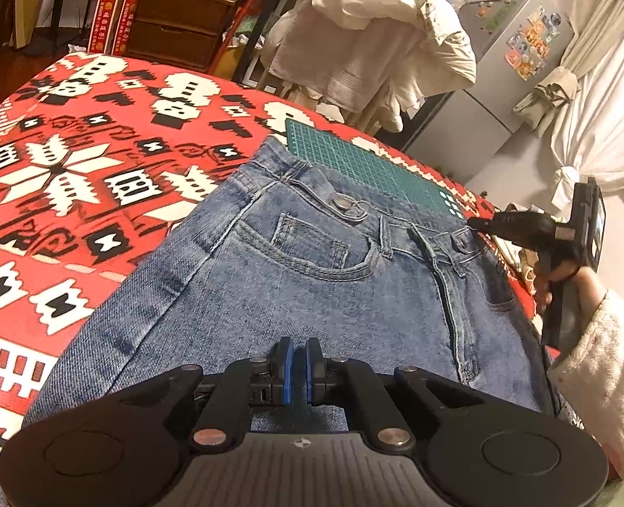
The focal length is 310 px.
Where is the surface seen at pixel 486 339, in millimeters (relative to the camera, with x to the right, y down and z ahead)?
(171, 81, 261)

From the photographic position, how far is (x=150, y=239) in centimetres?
17.4

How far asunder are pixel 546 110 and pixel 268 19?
142.0 cm

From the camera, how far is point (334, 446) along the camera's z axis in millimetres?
56

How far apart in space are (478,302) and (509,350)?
65mm

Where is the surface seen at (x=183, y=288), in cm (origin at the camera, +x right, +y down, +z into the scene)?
(-6.9, 1.8, 15.7)

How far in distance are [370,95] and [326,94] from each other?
0.398 ft

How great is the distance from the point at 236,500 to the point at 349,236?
220mm

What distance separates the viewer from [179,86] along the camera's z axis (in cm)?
30.4

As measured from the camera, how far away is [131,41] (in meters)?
1.11

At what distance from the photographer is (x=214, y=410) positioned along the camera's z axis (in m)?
0.07

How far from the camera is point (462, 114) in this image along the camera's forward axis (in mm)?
1387

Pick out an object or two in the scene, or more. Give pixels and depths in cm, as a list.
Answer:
- blanket (73,169): 17.1 cm
- jeans (303,274): 20.2 cm

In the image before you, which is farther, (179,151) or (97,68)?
(97,68)

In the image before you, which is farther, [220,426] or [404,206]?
[404,206]

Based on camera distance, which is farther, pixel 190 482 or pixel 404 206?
pixel 404 206

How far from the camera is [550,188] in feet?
4.17

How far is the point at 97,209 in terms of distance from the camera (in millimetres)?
165
